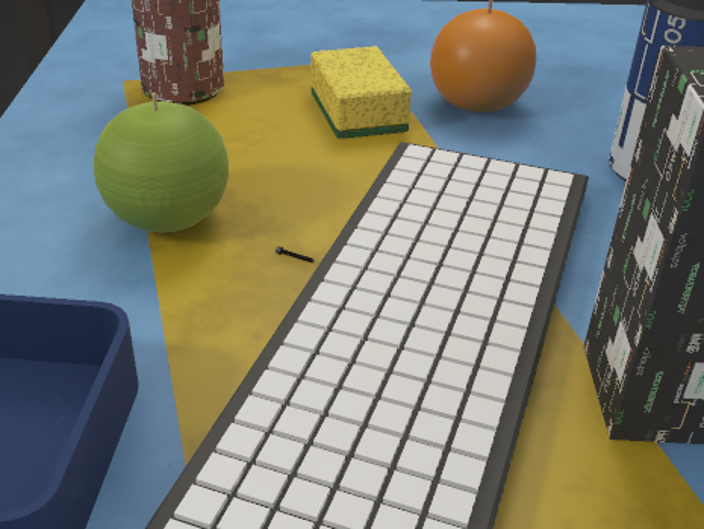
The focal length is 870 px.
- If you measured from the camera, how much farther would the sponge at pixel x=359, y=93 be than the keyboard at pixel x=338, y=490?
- 0.271 m
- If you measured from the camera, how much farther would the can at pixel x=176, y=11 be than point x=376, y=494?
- 0.284 m
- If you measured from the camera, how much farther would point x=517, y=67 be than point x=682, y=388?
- 0.260 m
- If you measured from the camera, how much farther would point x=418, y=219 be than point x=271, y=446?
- 0.155 m
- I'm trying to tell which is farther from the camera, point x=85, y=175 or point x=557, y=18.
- point x=557, y=18
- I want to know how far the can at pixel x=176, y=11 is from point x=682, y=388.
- 0.441 m
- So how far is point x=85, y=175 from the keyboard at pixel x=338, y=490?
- 0.333 m
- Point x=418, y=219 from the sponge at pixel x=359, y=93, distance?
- 0.144 m
